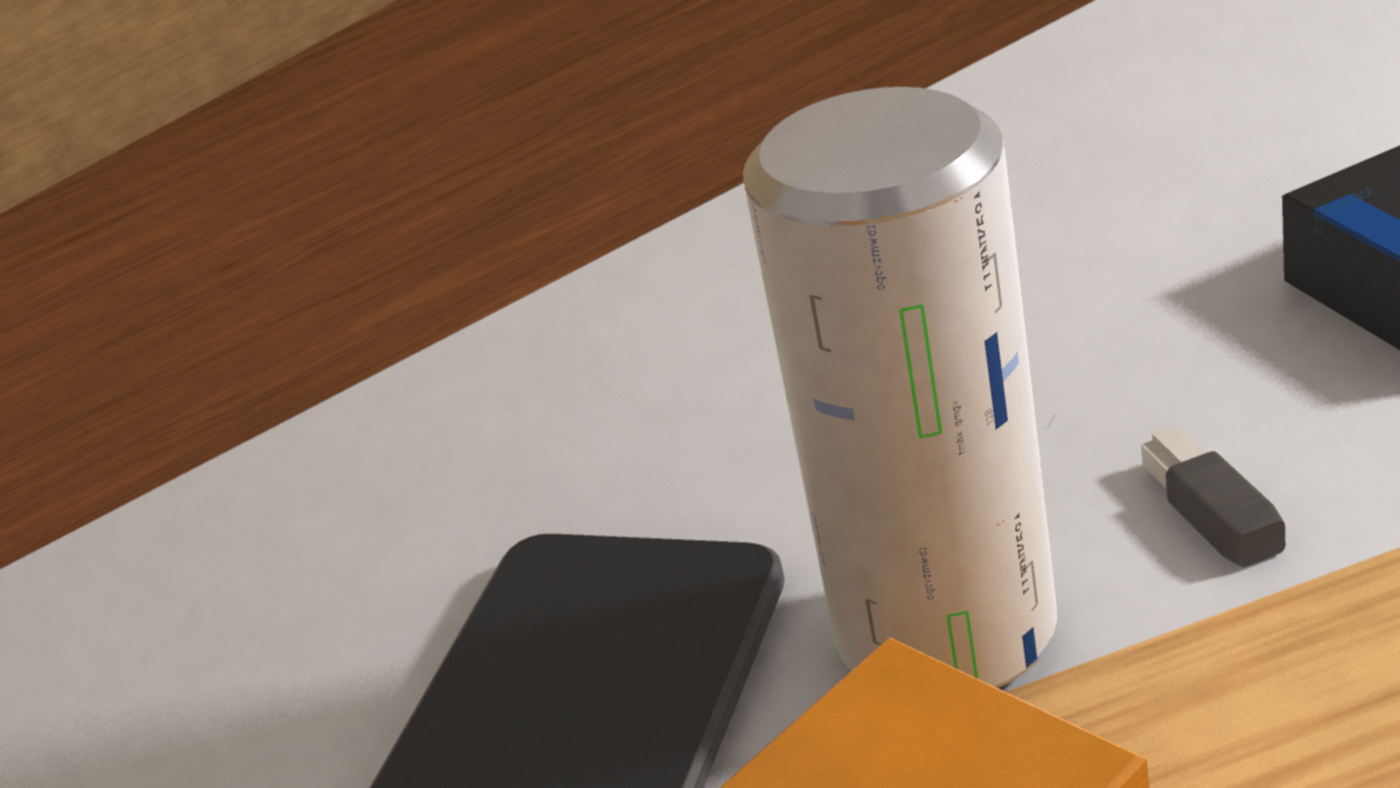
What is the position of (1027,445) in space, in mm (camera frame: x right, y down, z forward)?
(71, 11, 421)

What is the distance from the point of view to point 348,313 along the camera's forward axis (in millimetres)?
2365

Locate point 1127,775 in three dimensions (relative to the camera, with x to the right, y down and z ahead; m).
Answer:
(0.077, 0.069, 0.352)

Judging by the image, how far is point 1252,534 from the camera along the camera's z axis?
18.26 inches

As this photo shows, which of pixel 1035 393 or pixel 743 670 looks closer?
pixel 743 670

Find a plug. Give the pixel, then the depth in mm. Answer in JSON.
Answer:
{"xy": [1215, 498], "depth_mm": 474}

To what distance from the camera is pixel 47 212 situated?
277.8cm

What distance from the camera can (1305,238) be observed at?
549 mm

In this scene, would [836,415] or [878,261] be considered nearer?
[878,261]

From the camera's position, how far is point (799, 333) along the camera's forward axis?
1.311 ft

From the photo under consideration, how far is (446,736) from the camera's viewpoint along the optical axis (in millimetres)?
459

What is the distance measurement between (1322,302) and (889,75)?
2118mm

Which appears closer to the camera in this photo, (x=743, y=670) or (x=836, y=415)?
(x=836, y=415)

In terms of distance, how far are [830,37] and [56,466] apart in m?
1.225

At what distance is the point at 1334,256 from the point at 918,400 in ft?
0.646

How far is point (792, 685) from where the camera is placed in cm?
46.5

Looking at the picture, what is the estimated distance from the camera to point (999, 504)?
41.9cm

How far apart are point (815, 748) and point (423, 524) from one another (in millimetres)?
206
